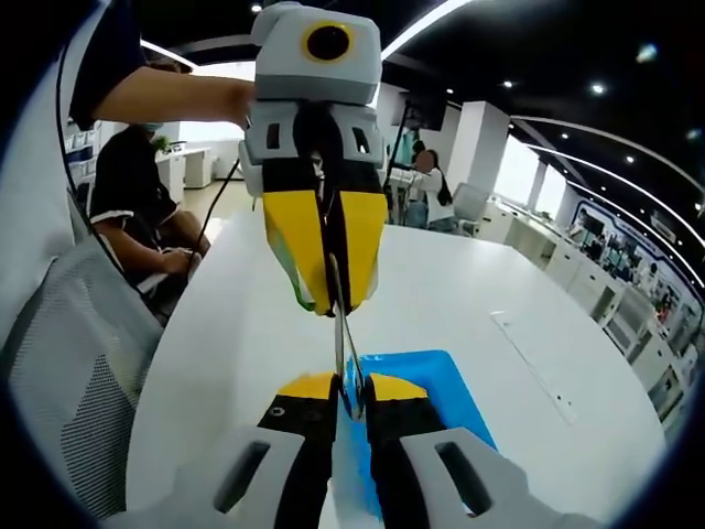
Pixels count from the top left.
(1) Depth reading at the spot at [466, 104]? (in cm) Number only.
Solution: 320.3
(2) distance from camera to the spot at [542, 248]? (in cm) Number only.
Solution: 261.5
(3) Which of these two is further from the camera: the spot at [522, 125], the spot at [203, 435]?
Solution: spot at [522, 125]
(4) Depth order question: does the spot at [243, 408] come after the spot at [271, 89] going away from the camera?
Solution: yes
(5) please estimate depth for the spot at [310, 196]
(in cm) Number only.
Solution: 9.4
(6) If you measured straight from the spot at [522, 125] to the spot at [466, 104] with a ruler, what would you get? (in cm) Number only.
Solution: 123.4
(7) I want to know how far the spot at [203, 435] is from the spot at [542, 248]. (in cm) Number only.
Solution: 386.0
